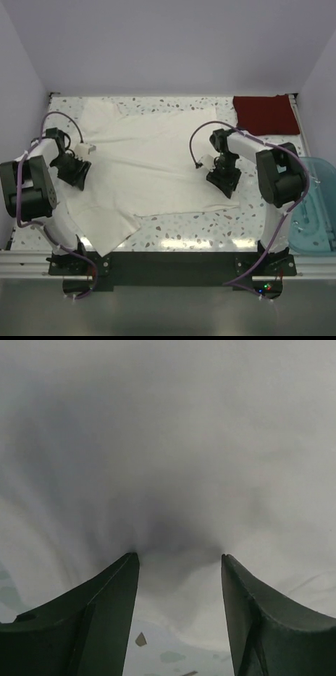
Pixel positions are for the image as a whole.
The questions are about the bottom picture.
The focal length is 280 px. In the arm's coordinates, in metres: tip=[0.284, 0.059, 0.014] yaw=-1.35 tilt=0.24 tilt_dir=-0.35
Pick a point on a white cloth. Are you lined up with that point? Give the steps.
White cloth: at (189, 422)
Going straight down, the gripper lands at: (177, 552)
Offset right in the image ≈ 0.007 m
Offset up in the image ≈ 0.070 m
Image right, in the arm's axes = (cos(yaw), sin(yaw)) = (cos(-1.35), sin(-1.35)) = (0.219, -0.976)
Image up, in the arm's axes = (-sin(yaw), cos(yaw)) = (0.976, 0.219)
Move = offset right · image right + offset up · image up = 0.007 · (0.219, -0.976) + 0.070 · (0.976, 0.219) = (0.070, 0.008) m
New position = tip + move = (0.284, 0.059) + (0.070, 0.008) = (0.354, 0.067) m
Distance to move = √(0.070² + 0.008²) = 0.070 m
Lined up (within 0.02 m)? 0.070 ≥ 0.02, so no
